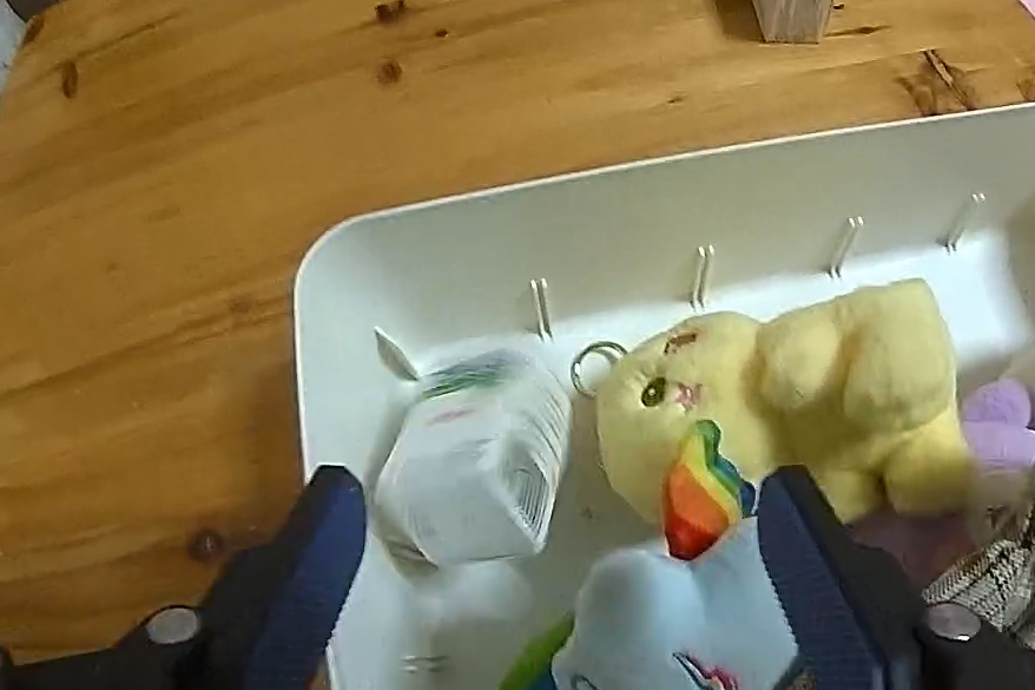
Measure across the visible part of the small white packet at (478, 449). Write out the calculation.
Physical span ≈ 5.3 cm
Edges: (400, 427), (564, 474)
Apparent span = sqrt((564 - 400)^2 + (474 - 427)^2) = 171 px
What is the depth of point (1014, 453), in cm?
18.4
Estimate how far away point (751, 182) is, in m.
0.22
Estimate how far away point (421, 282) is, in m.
0.22
